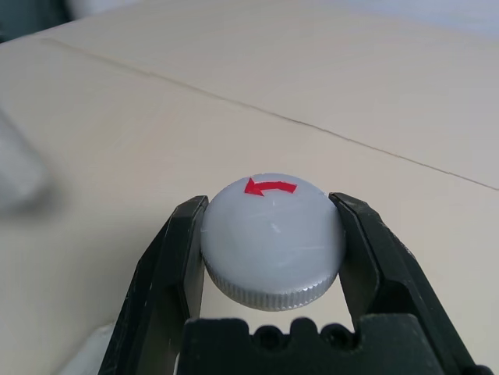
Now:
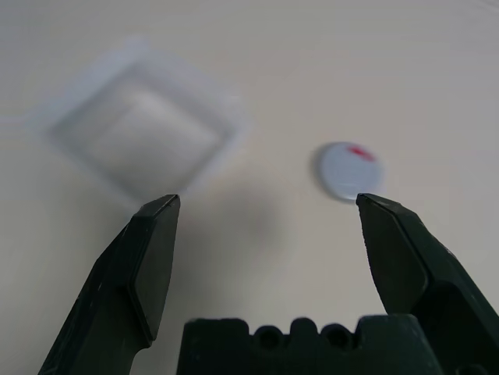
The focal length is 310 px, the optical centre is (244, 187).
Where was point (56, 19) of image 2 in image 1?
[17, 263]
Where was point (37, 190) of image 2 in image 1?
out of view
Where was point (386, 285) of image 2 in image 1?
on the gripper
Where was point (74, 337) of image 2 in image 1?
on the gripper
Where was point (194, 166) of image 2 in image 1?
out of view
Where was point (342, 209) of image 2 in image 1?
out of view
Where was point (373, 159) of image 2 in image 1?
out of view
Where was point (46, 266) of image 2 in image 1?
out of view
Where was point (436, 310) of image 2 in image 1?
on the gripper
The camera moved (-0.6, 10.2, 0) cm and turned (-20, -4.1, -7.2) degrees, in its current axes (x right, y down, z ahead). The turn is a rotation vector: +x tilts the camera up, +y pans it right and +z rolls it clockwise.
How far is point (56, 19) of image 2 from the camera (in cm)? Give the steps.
Match in image 1: (17, 263)
Lens distortion: small
Without the rotation = (17, 263) rotated by (20, 4.1, 7.2) degrees = (50, 126)
Disparity in y = 126 − 19 = 107 px
Pixels from centre = 126 − 187 = -61 px
Depth = (focal length × move down − pixels from centre × move ahead) ÷ disparity = (310 × 10.2 − (-61) × 0) ÷ 107 = (3162 − 0) ÷ 107 = 3162 ÷ 107 = 29.6 cm
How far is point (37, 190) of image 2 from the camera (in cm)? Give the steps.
Match in image 1: out of view, so can't triangulate
Estimated depth ≈ 21.1 cm
